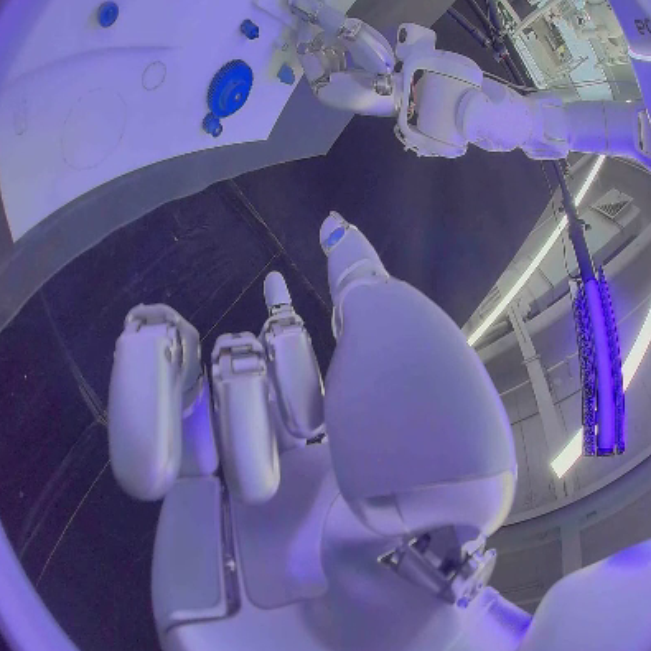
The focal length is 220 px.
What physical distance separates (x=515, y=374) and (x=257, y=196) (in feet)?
10.124

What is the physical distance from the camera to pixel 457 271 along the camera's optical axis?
1.113 m

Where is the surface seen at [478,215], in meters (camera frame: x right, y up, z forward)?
(0.838, 0.482, 0.977)

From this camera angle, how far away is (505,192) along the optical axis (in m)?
0.907

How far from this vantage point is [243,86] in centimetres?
19.2

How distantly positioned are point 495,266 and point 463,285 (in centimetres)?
24.5

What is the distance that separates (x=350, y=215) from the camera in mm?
1020

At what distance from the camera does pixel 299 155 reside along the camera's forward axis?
0.568m

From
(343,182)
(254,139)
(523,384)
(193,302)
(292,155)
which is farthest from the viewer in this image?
(523,384)

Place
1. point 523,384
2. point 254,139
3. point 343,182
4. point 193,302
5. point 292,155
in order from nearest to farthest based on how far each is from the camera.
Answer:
1. point 254,139
2. point 292,155
3. point 193,302
4. point 343,182
5. point 523,384

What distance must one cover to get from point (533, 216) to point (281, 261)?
155.6 cm

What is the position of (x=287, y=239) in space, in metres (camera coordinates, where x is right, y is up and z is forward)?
(-0.193, 0.342, 1.078)

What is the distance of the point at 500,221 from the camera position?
0.980m

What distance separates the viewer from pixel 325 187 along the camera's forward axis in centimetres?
96.8

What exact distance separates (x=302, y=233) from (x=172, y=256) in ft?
1.981

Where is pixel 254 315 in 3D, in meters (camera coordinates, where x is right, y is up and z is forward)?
(-0.294, 0.031, 0.901)

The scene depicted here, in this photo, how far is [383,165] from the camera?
2.993ft

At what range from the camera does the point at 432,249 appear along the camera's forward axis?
1073 mm

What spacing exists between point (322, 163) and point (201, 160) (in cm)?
77.3

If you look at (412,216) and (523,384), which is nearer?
(412,216)

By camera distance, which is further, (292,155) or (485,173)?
(485,173)

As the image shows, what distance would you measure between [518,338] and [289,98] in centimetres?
297.7

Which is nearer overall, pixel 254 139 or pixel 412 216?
pixel 254 139
